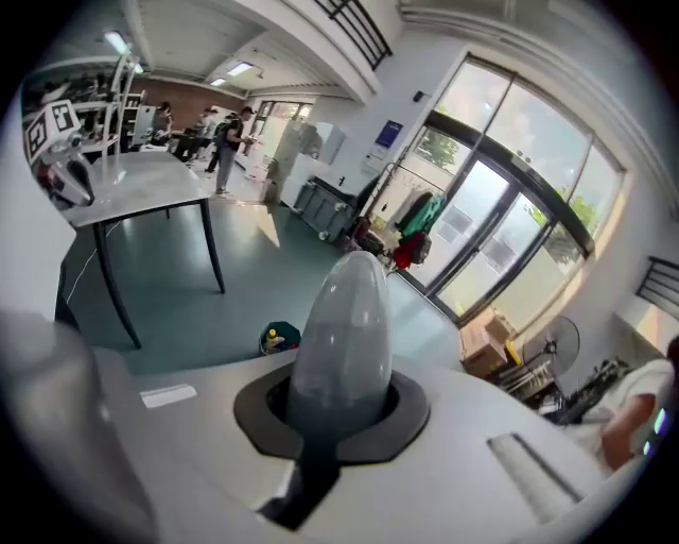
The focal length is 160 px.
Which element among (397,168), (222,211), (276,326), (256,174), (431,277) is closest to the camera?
(276,326)

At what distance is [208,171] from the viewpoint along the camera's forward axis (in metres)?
3.031

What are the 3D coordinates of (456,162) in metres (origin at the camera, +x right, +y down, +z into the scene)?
(1.771, -1.598, 1.862)

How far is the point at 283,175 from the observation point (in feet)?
9.324

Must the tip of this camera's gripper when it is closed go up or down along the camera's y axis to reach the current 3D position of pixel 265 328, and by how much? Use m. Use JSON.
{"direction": "down", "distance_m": 0.278}

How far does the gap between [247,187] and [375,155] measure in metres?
2.861

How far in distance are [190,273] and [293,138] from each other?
118.14 inches

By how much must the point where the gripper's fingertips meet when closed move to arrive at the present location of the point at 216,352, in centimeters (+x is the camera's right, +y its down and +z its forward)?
(-70.5, 43.9, 62.1)

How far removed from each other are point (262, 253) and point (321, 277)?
689 mm

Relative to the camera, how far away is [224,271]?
3.865 ft

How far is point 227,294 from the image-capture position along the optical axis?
3.424 ft

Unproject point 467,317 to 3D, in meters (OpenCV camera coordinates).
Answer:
(2.119, 0.836, 2.205)

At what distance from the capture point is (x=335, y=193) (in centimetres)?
237.6

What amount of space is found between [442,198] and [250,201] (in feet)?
10.494

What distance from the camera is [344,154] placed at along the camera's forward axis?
8.359 feet

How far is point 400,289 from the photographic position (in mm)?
2395

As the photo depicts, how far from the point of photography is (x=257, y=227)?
191.3 cm

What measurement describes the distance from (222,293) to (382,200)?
2424 mm

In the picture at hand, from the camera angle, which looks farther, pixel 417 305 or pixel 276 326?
pixel 417 305

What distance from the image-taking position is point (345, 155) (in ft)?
8.333

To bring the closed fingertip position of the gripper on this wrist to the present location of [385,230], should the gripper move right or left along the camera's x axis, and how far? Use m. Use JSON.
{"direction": "right", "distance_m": 0.659}

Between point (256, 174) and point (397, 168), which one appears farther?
point (256, 174)

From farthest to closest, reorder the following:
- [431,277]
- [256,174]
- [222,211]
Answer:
[256,174], [431,277], [222,211]

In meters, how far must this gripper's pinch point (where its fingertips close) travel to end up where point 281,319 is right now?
1.157

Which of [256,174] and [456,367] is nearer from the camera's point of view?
[456,367]

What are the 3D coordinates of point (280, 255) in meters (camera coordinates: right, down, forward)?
(-0.659, -0.127, 1.706)

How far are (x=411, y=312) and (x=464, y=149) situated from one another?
8.512ft
